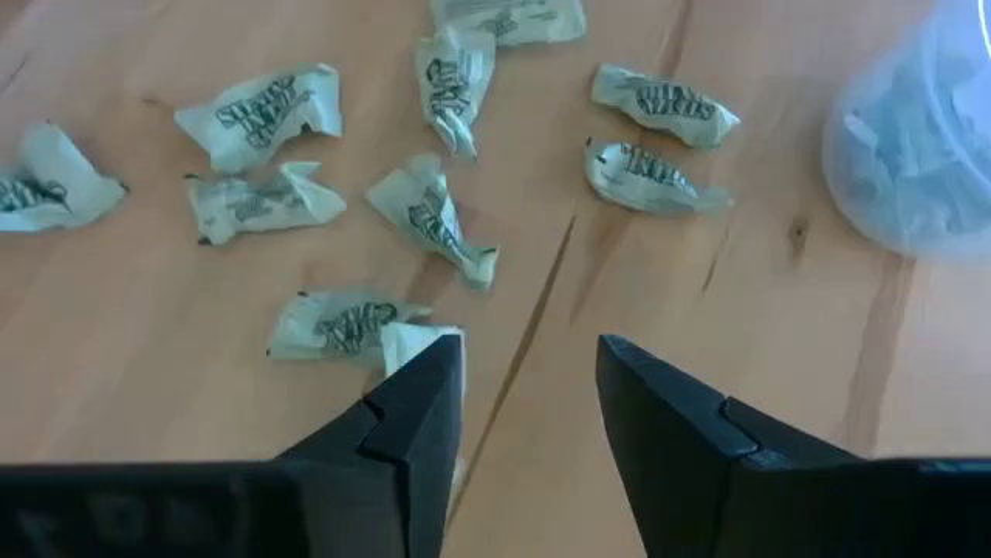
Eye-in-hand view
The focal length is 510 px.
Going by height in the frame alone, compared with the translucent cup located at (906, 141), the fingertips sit lower.
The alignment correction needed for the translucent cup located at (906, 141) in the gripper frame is 12.4 cm right and 4.0 cm up.
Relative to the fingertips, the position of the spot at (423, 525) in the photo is lower.
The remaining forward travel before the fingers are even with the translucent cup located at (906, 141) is 7.2 cm.
